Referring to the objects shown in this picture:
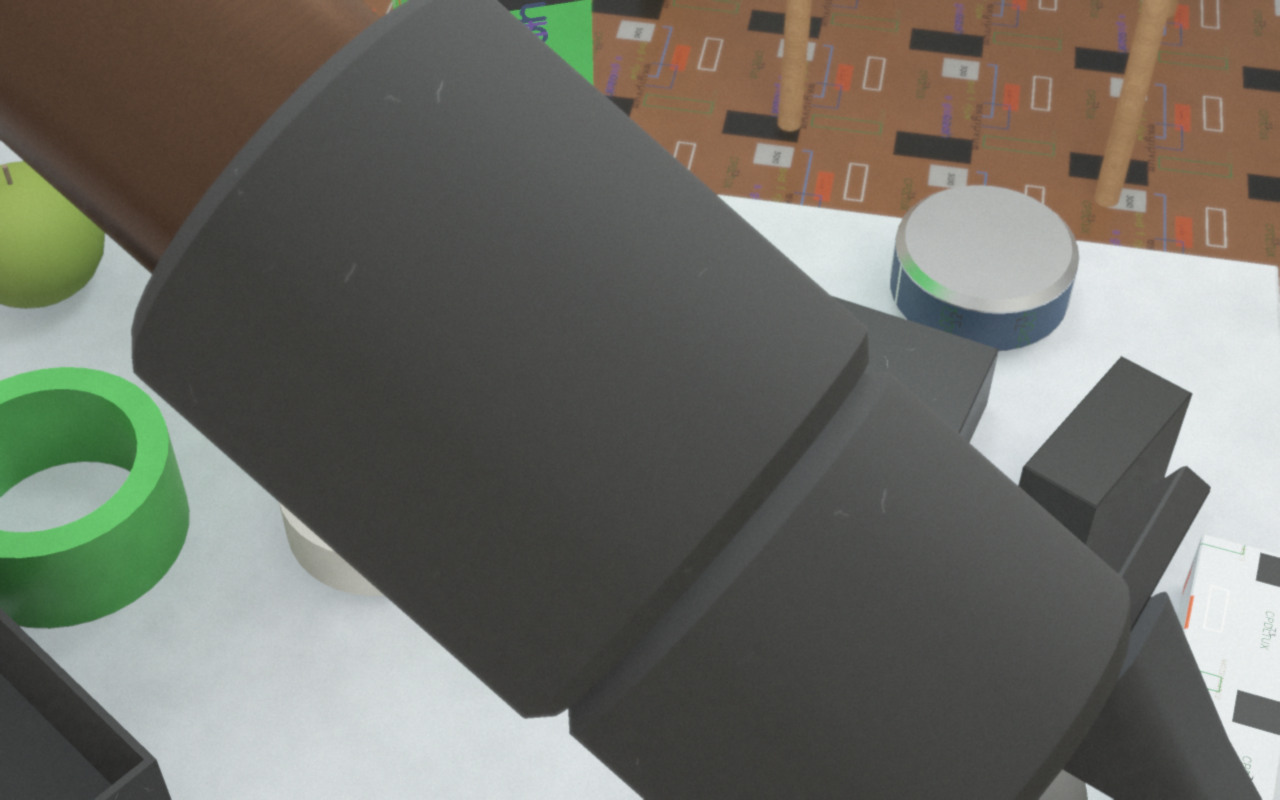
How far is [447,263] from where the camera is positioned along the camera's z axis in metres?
0.22

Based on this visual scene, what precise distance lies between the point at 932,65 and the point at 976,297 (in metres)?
1.50

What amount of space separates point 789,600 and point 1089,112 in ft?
6.82

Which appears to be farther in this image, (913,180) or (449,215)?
(913,180)

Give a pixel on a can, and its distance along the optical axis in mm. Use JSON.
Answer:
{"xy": [984, 266], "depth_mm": 840}

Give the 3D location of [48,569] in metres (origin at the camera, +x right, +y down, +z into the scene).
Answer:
(-0.232, 0.067, 0.720)

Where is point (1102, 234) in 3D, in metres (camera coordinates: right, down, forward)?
(0.519, -0.186, 2.061)

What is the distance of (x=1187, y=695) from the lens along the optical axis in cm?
26.5

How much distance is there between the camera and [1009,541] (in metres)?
0.24

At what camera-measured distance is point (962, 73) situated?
2.25 metres

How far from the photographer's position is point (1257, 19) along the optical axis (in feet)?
7.63

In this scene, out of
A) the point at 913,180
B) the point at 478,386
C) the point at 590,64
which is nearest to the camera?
the point at 478,386

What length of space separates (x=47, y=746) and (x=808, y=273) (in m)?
0.41

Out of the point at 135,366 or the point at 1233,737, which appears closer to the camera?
the point at 135,366

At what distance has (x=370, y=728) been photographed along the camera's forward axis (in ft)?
2.35

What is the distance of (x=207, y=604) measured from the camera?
0.76 metres

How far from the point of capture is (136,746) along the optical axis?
63.2cm

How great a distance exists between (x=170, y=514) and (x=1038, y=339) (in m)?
0.40
